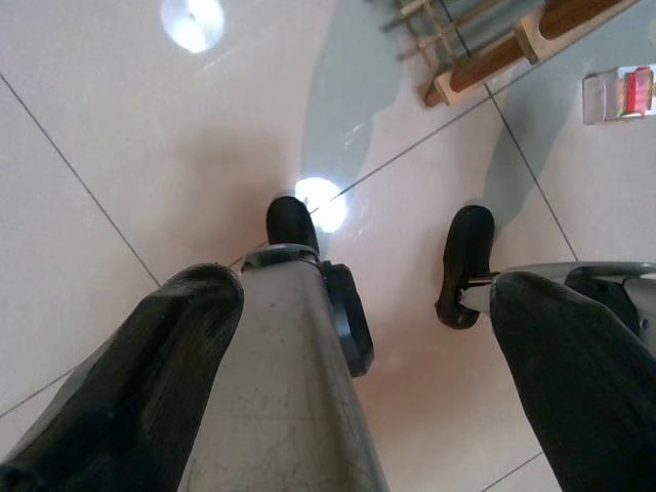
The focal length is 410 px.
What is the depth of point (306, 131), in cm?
61.1
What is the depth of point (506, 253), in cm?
67.7
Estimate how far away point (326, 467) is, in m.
0.097
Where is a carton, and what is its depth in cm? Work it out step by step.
Location: (619, 95)
Opposite edges: (615, 68), (623, 118)
Size in pixels = √((623 - 615)² + (118 - 68)²) = 51 px
Actual size ≈ 7.2 cm
Distance from the camera = focal length × actual size / size in pixels = 410 × 7.2 / 51 = 57.9 cm
